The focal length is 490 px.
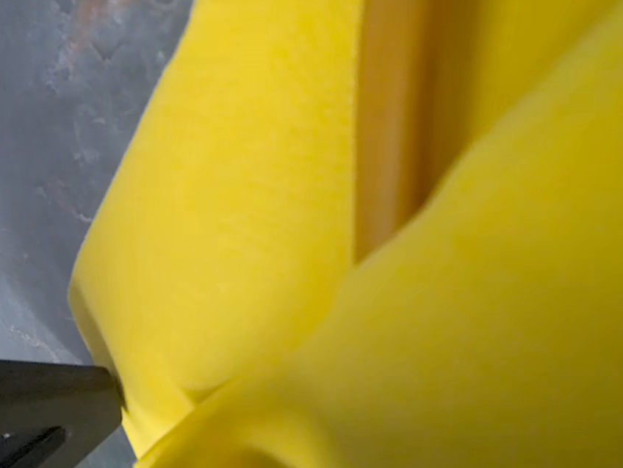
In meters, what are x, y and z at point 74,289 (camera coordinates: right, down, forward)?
(-0.072, 0.016, 0.140)

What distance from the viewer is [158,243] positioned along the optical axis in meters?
0.100

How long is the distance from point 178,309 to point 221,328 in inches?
0.57

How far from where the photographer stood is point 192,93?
8.1 cm

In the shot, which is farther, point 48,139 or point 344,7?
point 48,139

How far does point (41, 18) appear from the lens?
11.4 centimetres

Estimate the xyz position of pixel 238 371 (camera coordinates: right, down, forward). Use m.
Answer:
(-0.014, 0.024, 0.091)

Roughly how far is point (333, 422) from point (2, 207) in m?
0.170

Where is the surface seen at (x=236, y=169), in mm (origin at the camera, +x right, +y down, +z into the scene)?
(-12, -9, 78)

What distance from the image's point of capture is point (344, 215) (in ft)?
0.215

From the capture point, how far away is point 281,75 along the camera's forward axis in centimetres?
6.7

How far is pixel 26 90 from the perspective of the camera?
133 mm

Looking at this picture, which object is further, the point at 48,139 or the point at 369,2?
the point at 48,139

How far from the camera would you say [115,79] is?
9.8cm

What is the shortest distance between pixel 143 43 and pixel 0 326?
0.220 meters

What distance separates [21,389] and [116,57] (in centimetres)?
8.0

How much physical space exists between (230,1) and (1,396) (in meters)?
0.101

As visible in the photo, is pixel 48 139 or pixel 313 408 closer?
pixel 313 408

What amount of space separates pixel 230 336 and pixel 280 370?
14 millimetres

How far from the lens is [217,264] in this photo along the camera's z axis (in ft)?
0.287

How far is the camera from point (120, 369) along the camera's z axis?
0.128 m
